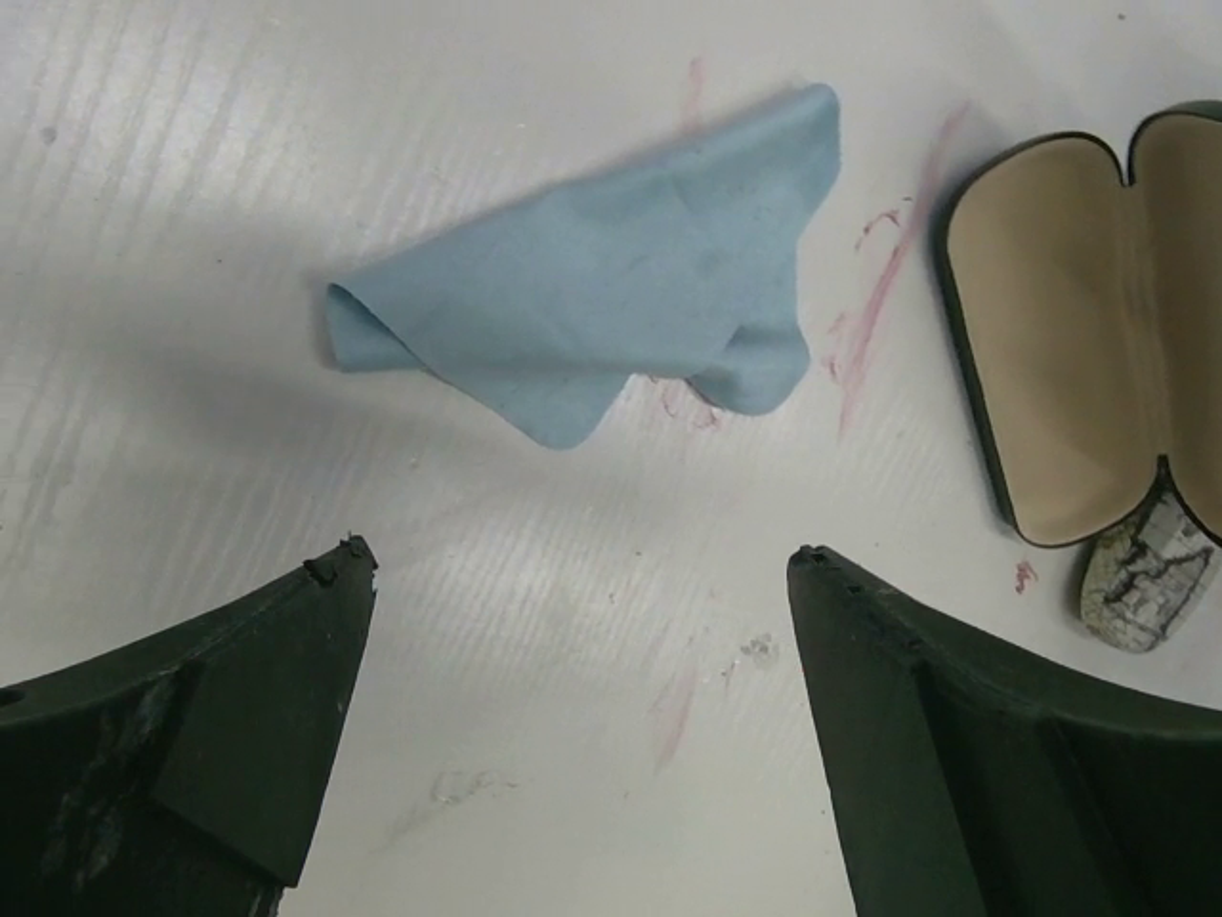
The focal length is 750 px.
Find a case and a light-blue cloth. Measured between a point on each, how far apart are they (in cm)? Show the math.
Case: at (1079, 268), depth ~ 25.4 cm
Light-blue cloth: at (655, 266), depth ~ 20.4 cm
Difference in the image plane ~ 14.9 cm
Depth difference = 25.4 - 20.4 = 5.0 cm
Total distance = sqrt(difference in the image plane**2 + depth difference**2) = sqrt(14.9**2 + 5.0**2) = 15.7 cm
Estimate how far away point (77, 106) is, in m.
0.14
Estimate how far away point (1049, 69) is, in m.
0.26
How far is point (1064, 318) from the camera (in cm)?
26.2
